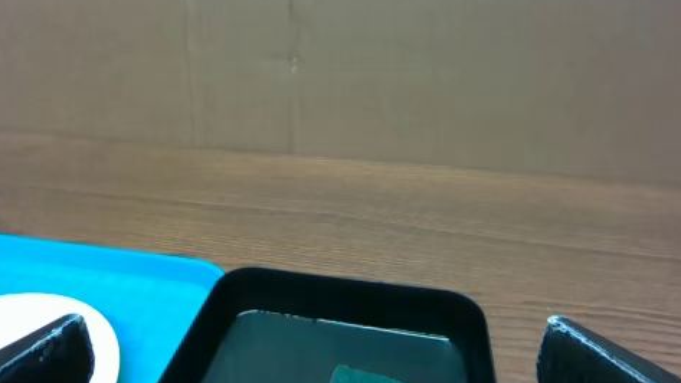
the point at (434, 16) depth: 54.9 centimetres.
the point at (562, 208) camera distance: 53.6 centimetres.
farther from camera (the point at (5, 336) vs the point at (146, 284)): The point at (146, 284).
